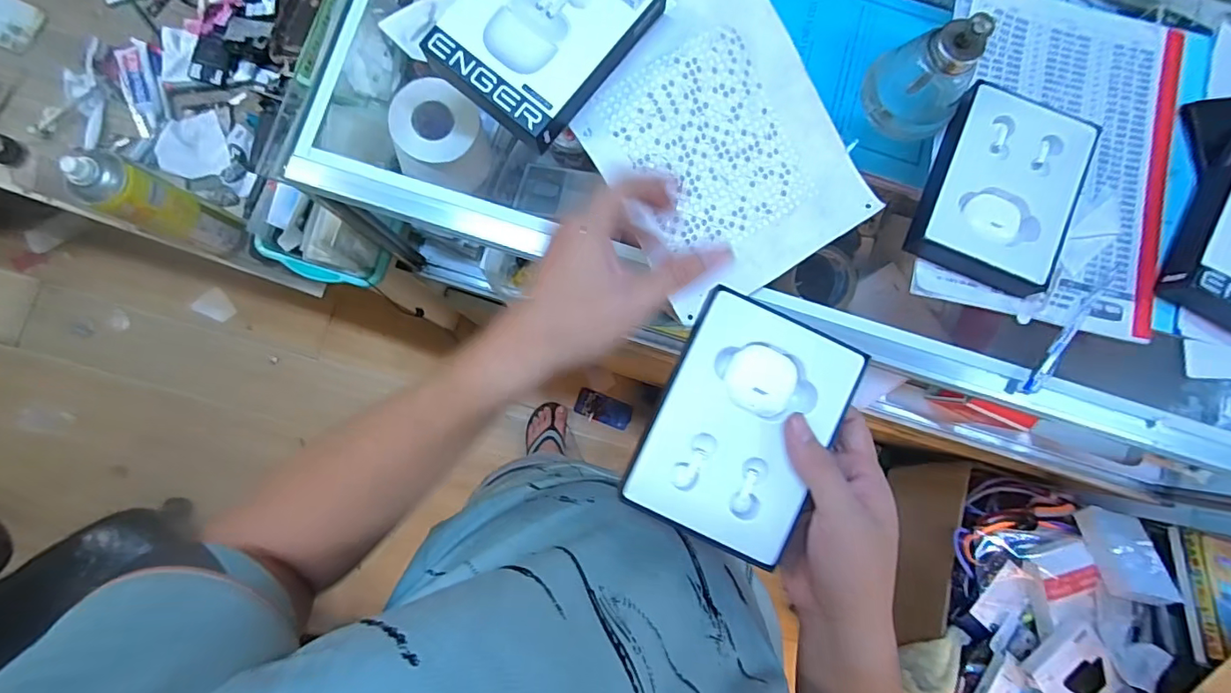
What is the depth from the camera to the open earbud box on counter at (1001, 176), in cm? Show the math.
Opposite edges: (1038, 102), (970, 279)
True size parallel to the image plane ≈ 16.2 cm
Size in the image = √((1038 − 970)² + (279 − 102)²) = 190 px
Focal length ≈ 530 px
Depth = focal length × true size / size in the image = 530 × 16.2 / 190 = 45.2 cm
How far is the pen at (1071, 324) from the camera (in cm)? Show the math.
Opposite edges: (1114, 271), (1024, 394)
True size parallel to the image plane ≈ 13.2 cm
Size in the image = √((1114 − 1024)² + (394 − 271)²) = 152 px
Depth = focal length × true size / size in the image = 530 × 13.2 / 152 = 46.0 cm
